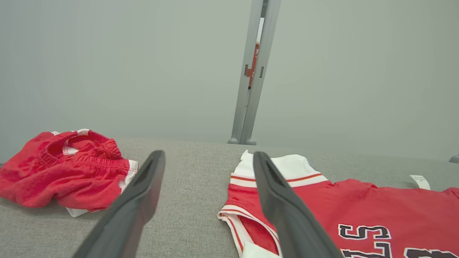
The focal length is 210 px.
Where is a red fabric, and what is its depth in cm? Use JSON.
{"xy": [43, 174], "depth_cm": 25.3}
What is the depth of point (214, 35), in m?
0.632
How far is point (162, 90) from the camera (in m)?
0.699
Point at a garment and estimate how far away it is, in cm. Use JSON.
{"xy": [406, 231], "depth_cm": 26.7}
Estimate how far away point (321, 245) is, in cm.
6.0
